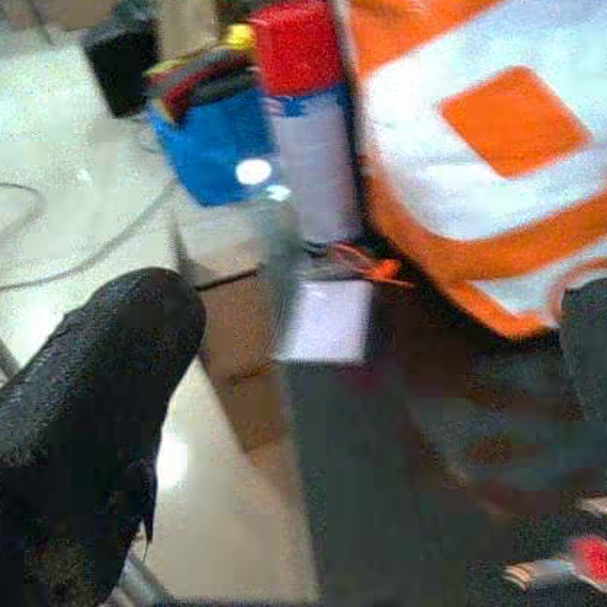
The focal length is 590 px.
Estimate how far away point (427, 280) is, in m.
0.46
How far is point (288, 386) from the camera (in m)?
0.41
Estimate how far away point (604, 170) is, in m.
0.32
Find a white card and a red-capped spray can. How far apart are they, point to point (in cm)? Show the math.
White card: at (328, 326), depth ≈ 43.9 cm
Red-capped spray can: at (304, 128), depth ≈ 43.3 cm
Gap across the image ≈ 14.7 cm
Depth gap = 43.9 - 43.3 = 0.6 cm
Total distance = sqrt(gap across the image^2 + depth gap^2) = sqrt(14.7^2 + 0.6^2) = 14.7 cm
